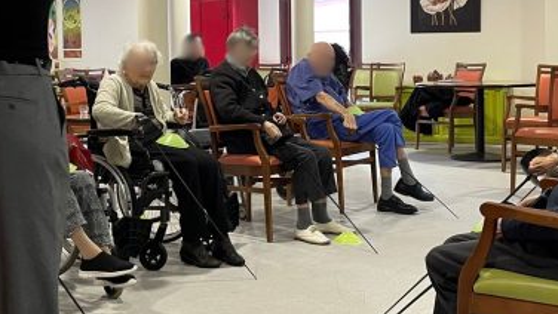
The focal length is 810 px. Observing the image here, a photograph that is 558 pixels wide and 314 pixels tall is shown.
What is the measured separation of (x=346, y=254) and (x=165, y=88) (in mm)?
1679

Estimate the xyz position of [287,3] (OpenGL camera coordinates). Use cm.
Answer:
(12, 233, -1219)

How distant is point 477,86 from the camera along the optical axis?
296 inches

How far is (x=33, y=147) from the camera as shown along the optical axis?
1750mm

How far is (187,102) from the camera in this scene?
6.31 metres

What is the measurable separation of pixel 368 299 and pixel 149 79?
5.17 ft

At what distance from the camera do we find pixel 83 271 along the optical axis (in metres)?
3.16

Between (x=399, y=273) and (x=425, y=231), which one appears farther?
(x=425, y=231)

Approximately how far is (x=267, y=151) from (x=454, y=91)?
13.7ft

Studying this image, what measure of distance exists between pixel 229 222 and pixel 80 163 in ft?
3.11

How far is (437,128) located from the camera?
30.7 ft

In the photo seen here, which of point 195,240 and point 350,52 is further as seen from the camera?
point 350,52

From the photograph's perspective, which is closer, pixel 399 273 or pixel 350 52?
pixel 399 273

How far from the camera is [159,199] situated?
3.94m

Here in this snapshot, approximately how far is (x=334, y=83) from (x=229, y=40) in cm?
107

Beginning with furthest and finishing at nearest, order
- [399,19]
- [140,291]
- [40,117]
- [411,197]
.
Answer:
[399,19] > [411,197] > [140,291] > [40,117]

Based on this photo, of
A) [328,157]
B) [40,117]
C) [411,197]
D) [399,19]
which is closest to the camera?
[40,117]

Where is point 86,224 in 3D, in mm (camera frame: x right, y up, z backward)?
(-783, -273, -3335)

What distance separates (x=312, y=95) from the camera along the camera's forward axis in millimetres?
5219

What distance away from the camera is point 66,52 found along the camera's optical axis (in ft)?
43.4

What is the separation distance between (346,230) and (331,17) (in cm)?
762

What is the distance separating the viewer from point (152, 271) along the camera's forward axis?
3.96 m

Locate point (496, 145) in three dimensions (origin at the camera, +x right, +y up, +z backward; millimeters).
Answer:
(2400, 126, -8981)
